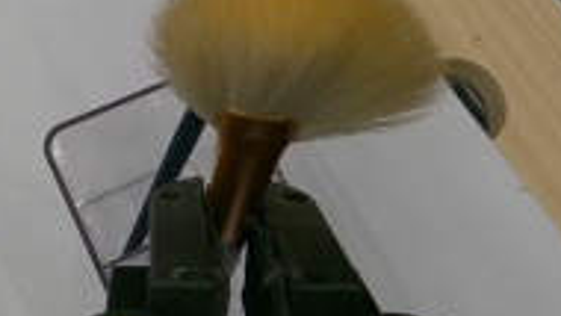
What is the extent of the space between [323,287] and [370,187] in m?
0.24

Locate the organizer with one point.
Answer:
[107,163]

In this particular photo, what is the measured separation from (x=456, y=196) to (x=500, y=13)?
0.417 ft

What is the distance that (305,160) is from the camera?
31.3cm

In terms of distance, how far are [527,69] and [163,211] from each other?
13.02 inches

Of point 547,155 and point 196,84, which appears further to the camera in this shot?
point 547,155

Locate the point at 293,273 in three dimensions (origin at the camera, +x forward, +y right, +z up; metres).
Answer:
(0.081, 0.001, -0.014)

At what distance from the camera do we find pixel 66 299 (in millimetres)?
264

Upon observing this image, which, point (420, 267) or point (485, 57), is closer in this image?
point (420, 267)

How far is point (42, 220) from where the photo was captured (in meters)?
0.27

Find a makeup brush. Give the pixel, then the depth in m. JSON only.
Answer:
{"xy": [296, 42], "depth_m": 0.087}

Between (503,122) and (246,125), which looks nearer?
(246,125)

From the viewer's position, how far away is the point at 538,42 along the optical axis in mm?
395

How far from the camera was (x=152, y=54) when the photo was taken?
0.998 ft

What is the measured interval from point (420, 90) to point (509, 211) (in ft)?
0.84

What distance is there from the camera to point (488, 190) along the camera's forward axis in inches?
13.07

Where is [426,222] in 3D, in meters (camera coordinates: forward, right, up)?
(0.319, 0.067, -0.031)

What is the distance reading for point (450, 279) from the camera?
314mm

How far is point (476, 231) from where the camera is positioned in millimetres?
324
